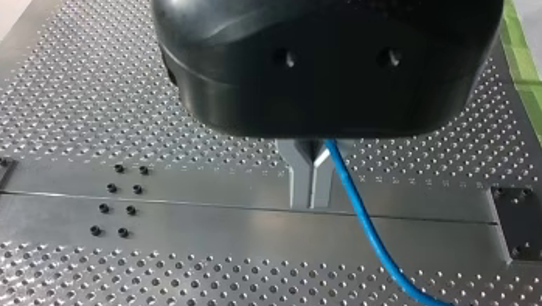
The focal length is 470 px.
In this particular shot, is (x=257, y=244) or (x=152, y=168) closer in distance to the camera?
(x=257, y=244)

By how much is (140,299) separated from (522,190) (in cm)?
44.8

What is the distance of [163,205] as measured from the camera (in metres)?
0.540

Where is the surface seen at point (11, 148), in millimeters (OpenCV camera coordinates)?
(-325, -6, 598)

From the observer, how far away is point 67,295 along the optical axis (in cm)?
46.5

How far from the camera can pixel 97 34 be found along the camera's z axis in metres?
0.769

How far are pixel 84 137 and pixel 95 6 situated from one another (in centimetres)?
31.7

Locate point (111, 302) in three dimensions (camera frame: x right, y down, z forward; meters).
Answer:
(-0.157, 0.146, 0.460)

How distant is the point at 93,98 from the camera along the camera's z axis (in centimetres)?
66.5

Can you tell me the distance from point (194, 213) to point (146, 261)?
76 millimetres

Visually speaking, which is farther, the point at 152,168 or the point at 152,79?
the point at 152,79

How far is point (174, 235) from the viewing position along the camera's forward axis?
1.683ft

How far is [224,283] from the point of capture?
18.69 inches

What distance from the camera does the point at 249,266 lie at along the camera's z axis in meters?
0.488

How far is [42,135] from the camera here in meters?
0.615

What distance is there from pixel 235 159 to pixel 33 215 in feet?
0.777

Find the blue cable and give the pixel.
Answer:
(376,244)

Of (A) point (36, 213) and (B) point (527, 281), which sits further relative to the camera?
(A) point (36, 213)
